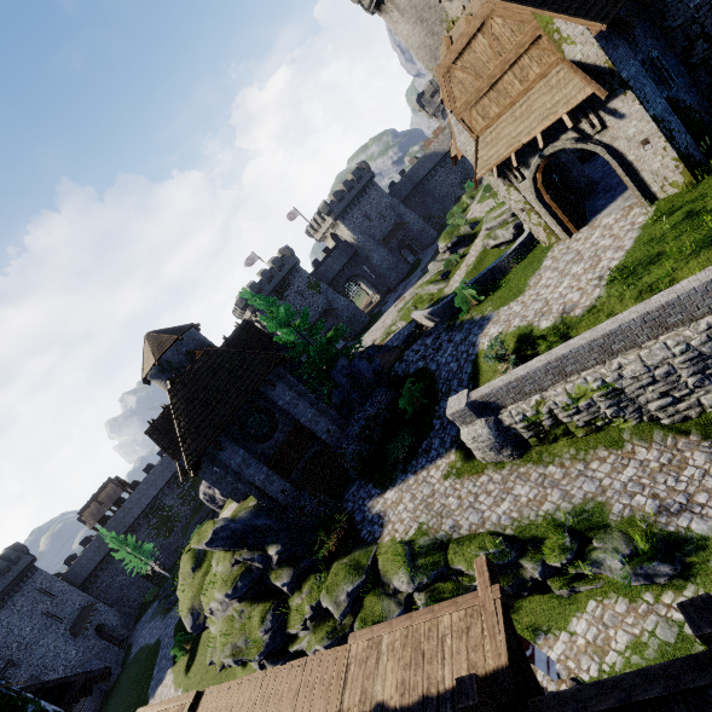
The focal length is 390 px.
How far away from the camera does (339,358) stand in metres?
23.2

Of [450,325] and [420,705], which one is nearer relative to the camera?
[420,705]

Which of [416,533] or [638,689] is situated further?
[416,533]

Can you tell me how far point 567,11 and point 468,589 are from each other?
18.6 m

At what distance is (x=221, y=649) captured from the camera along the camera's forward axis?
18416 mm

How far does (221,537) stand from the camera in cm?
1858

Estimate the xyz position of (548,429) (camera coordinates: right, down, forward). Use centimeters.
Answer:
(692, 268, 1407)

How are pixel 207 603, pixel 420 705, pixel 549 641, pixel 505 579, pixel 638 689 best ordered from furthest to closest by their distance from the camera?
pixel 207 603 → pixel 505 579 → pixel 549 641 → pixel 420 705 → pixel 638 689

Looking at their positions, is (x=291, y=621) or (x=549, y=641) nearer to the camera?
(x=549, y=641)

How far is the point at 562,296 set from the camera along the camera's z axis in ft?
49.1

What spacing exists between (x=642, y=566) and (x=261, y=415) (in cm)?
1613

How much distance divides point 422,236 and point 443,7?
32243 mm

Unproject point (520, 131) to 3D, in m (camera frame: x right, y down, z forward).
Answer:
(6.16, -8.44, 14.91)

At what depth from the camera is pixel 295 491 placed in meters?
19.9

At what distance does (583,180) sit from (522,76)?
7.22 m

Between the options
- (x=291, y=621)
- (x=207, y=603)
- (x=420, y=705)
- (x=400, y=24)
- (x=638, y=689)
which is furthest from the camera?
(x=400, y=24)

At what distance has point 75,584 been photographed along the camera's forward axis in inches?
1936

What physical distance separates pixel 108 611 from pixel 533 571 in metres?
55.7

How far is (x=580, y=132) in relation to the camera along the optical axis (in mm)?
14200

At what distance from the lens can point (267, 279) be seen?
56710 mm

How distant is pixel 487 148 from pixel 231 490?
2809 cm

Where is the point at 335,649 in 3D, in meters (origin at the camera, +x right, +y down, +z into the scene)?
(-0.50, 7.05, 9.08)

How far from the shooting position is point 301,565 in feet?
58.4
